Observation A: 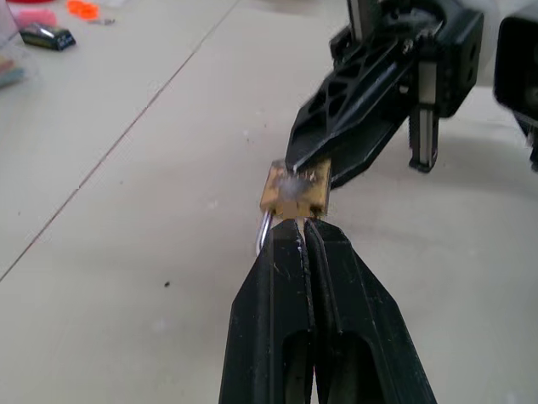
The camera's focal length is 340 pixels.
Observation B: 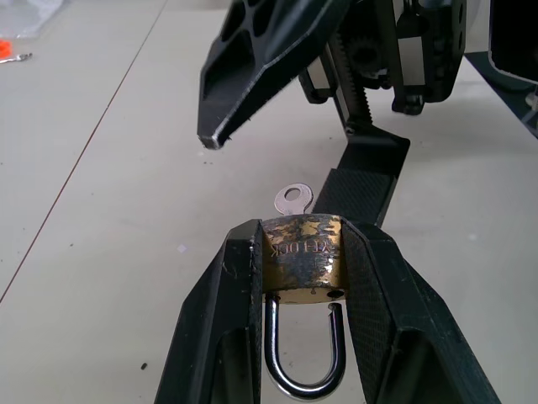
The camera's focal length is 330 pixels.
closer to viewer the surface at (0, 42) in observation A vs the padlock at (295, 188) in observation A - The padlock at (295, 188) in observation A.
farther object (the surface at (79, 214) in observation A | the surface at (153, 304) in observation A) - The surface at (79, 214) in observation A.
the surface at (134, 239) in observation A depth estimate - 8.5 inches.
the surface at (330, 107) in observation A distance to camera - 5.1 inches.
